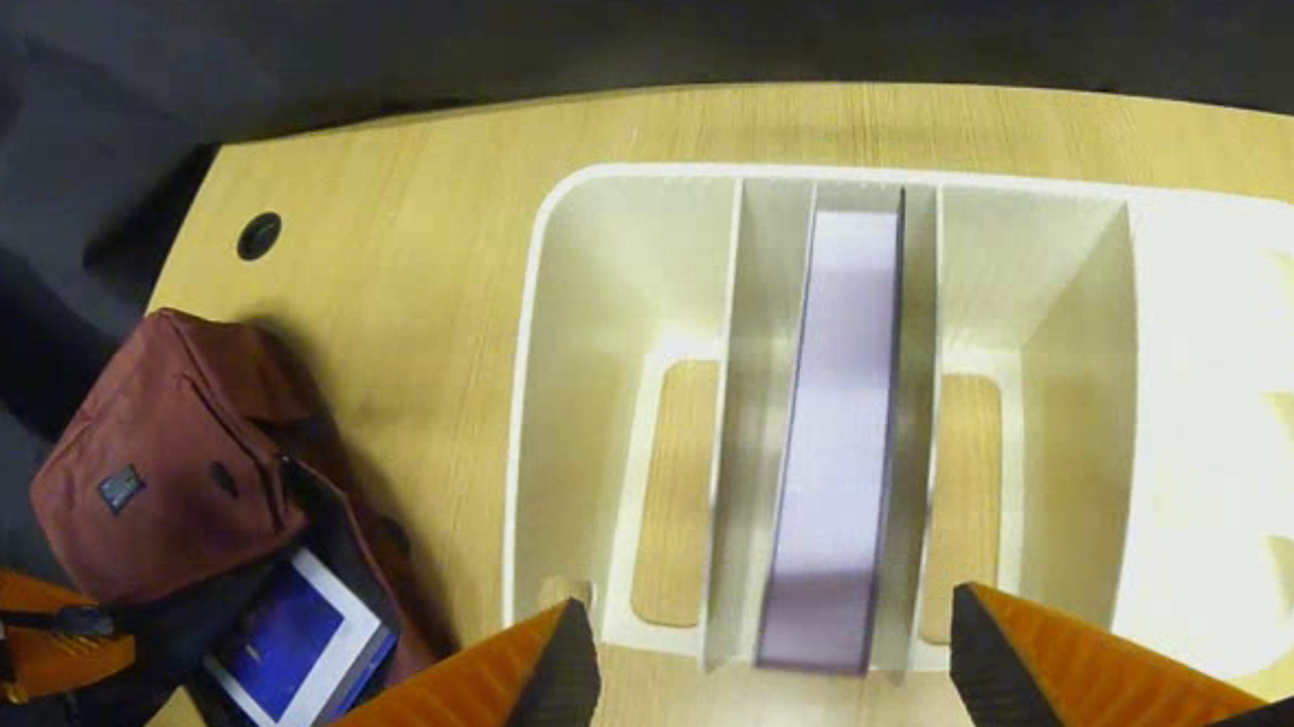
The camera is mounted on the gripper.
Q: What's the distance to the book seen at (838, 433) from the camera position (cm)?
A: About 18.1 centimeters from the camera.
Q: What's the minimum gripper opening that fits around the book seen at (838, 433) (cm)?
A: Approximately 2.8 centimeters.
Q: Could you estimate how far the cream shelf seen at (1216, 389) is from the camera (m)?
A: About 0.232 meters from the camera.
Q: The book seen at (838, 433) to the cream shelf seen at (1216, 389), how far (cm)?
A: About 17.1 centimeters, straight-line.
